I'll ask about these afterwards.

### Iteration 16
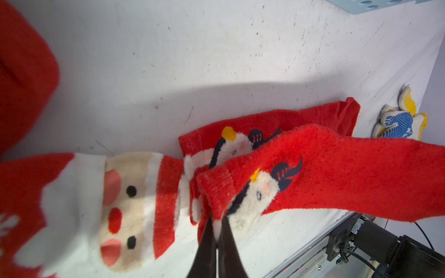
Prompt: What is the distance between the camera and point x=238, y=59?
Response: 11.8 centimeters or so.

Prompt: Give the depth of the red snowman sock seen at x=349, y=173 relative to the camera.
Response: 14.4 centimeters or so.

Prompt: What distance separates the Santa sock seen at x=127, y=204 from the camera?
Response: Looks like 10.2 centimeters.


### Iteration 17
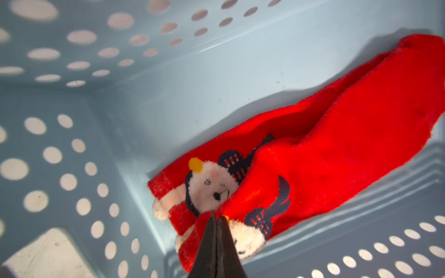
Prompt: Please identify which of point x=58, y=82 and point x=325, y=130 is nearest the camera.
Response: It looks like point x=58, y=82 is nearer.


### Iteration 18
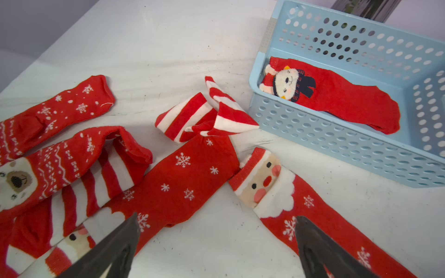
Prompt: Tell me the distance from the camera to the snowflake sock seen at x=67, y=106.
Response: I'd estimate 24.1 centimeters.

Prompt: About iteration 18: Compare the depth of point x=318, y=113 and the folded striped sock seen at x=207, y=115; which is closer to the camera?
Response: That's point x=318, y=113.

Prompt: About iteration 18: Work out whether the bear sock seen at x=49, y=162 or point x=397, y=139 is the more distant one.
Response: The more distant is point x=397, y=139.

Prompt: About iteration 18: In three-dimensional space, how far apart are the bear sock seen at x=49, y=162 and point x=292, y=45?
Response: roughly 42.9 centimeters

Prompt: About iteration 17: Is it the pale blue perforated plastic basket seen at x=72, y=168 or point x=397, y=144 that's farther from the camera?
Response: Point x=397, y=144 is more distant.

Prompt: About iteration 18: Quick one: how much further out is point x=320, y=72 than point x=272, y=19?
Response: Point x=320, y=72 sits 3.9 centimeters further back.

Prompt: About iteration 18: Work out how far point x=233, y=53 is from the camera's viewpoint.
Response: Somewhere near 32.4 centimeters.

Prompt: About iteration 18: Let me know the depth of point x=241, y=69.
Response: That's 30.7 centimeters.

